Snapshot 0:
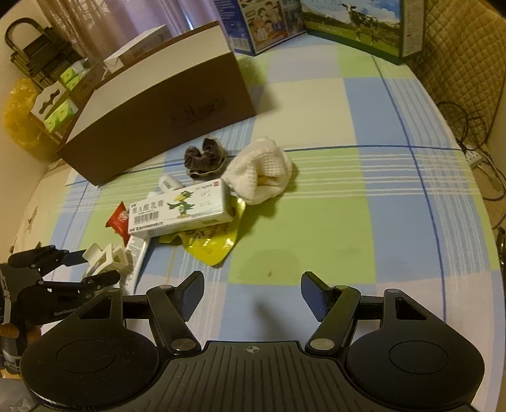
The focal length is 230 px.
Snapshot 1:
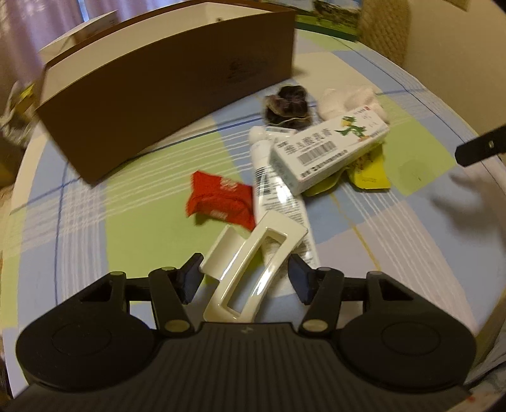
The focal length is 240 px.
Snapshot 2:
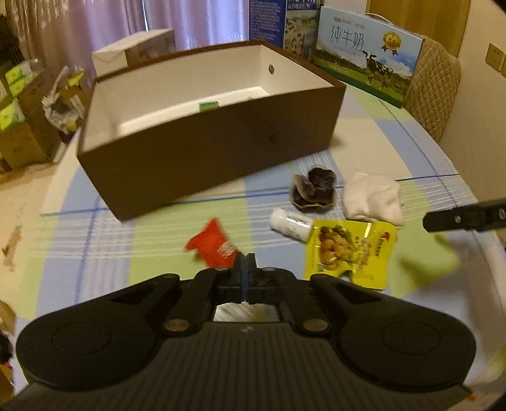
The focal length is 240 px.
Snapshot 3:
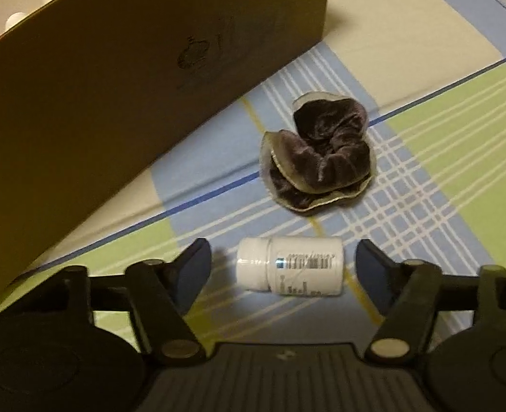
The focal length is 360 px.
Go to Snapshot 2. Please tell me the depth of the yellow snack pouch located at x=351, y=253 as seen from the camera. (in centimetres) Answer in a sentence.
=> The yellow snack pouch located at x=351, y=253 sits about 23.2 cm away.
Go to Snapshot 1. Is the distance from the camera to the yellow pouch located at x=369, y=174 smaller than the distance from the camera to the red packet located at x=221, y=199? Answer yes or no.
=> no
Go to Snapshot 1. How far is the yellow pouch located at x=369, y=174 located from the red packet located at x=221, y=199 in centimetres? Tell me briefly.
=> Somewhere around 15.0 cm.
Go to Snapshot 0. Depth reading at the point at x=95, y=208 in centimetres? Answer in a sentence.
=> The depth is 36.6 cm.
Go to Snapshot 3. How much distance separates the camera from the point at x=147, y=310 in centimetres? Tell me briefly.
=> 8.0 cm, roughly.
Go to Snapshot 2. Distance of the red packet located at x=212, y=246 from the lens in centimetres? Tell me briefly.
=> Around 23.9 cm.
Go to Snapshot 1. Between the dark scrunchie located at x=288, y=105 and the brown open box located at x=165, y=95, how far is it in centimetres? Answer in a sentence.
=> It comes to 13.6 cm.
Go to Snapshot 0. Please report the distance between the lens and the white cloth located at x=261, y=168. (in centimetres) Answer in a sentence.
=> That's 24.0 cm.
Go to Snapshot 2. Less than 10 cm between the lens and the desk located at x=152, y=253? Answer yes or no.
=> no
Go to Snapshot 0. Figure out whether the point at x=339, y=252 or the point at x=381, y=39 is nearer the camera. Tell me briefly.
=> The point at x=339, y=252, by the look of it.
